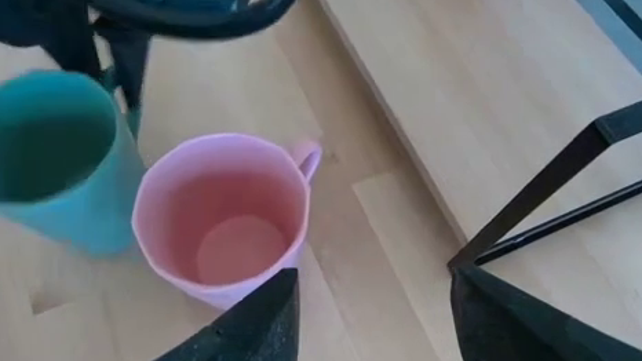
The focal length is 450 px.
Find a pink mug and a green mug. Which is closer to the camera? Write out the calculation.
Pink mug: at (222, 203), depth ~ 30.1 cm
Green mug: at (44, 160), depth ~ 27.1 cm
Comparison: 27.1 < 30.1
Closer: green mug
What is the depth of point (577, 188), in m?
0.301
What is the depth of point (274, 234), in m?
0.322
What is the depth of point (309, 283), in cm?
31.1
